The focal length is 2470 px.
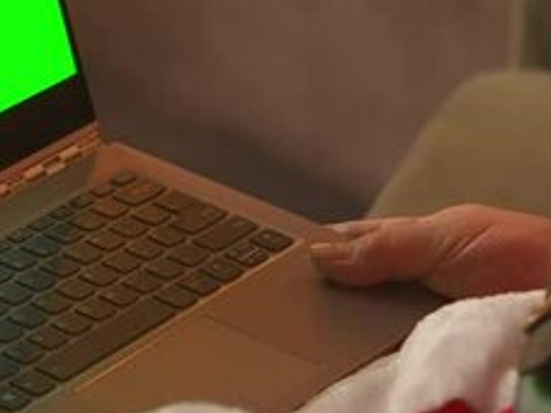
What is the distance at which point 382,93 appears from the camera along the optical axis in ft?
8.04

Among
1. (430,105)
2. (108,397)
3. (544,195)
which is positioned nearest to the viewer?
(108,397)

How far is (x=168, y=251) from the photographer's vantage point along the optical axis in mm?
1350

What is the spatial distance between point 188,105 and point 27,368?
4.59ft

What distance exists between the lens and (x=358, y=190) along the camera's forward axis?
251 cm

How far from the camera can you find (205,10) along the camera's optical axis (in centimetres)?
259

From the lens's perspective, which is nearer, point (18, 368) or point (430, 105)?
point (18, 368)

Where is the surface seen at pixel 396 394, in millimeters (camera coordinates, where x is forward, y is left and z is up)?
(1194, -58, -90)

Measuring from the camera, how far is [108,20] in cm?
269

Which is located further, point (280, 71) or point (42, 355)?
point (280, 71)

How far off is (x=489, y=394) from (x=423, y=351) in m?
0.05

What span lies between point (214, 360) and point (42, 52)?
0.24 m

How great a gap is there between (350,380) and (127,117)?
1414 millimetres

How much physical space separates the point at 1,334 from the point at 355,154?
125 centimetres

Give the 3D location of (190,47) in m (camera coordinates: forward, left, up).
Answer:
(2.62, 0.09, 0.17)

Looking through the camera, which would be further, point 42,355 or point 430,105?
point 430,105

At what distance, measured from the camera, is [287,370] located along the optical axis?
1268mm

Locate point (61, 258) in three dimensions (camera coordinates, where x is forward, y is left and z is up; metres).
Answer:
(1.34, 0.12, -0.03)

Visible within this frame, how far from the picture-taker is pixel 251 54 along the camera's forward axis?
2.56 metres

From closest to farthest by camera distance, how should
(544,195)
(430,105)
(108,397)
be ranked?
(108,397) → (544,195) → (430,105)

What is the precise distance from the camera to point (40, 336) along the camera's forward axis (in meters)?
1.28

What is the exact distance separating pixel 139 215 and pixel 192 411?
29 cm

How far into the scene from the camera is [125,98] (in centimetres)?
266
